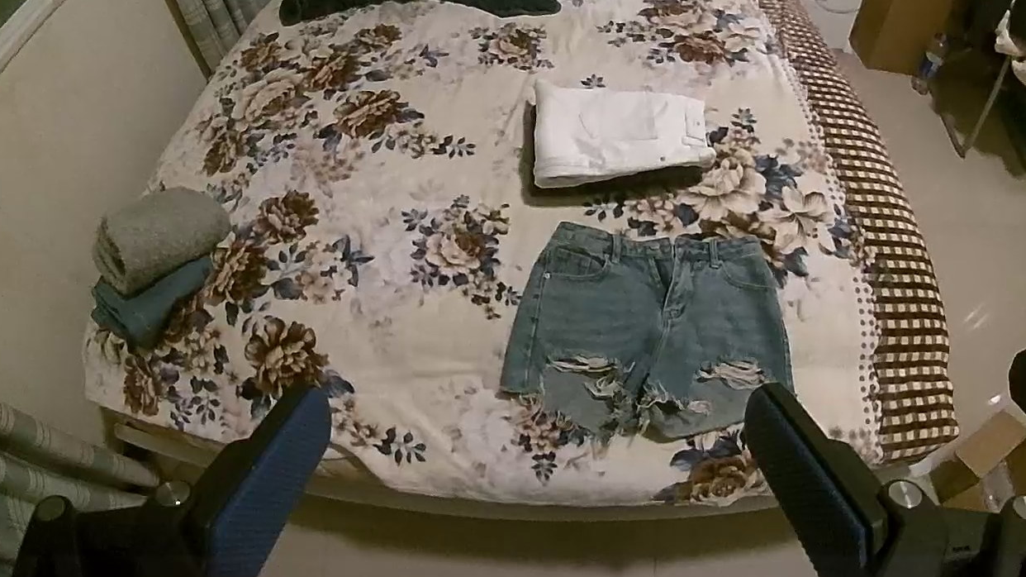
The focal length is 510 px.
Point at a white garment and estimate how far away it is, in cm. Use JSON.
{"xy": [587, 132], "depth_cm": 84.4}
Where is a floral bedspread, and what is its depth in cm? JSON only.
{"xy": [363, 144], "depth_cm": 97.0}
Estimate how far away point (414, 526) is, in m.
0.95
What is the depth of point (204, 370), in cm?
71.5
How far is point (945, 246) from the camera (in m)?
1.28
